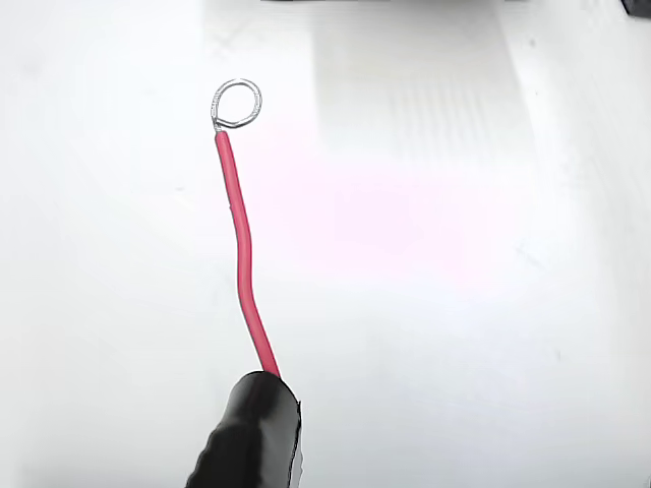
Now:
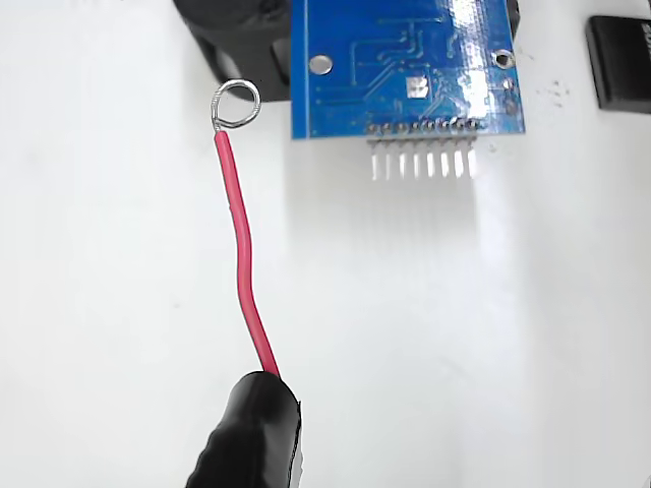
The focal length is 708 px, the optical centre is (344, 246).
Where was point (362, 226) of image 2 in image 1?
[391, 102]
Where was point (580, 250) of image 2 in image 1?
[626, 130]
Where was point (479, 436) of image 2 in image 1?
[550, 322]
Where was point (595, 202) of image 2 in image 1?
[632, 89]
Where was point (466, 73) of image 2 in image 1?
out of view
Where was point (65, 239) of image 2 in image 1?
[47, 130]
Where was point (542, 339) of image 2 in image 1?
[603, 213]
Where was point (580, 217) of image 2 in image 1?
[620, 100]
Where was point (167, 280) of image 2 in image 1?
[163, 161]
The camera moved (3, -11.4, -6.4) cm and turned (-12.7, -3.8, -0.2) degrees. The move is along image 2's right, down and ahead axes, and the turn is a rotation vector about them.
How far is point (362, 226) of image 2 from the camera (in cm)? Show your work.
In image 1: (391, 102)
Lens distortion: small
Corrected for the turn = (391, 102) rotated by (12.7, 3.8, 0.2) degrees = (445, -74)
Shift in y = -74 - 226 = -300 px
Pixels from centre = -74 - 246 = -320 px
Depth = (focal length × move down - pixels from centre × move ahead) / shift = (708 × (-11.4) - (-320) × (-6.4)) / (-300) = (-8071.2 - 2048) / (-300) = -10119.2 / (-300) = 33.7 cm
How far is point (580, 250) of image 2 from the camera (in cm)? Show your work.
In image 1: (626, 130)
Lens distortion: too large to triangulate
Depth ≈ 32.2 cm
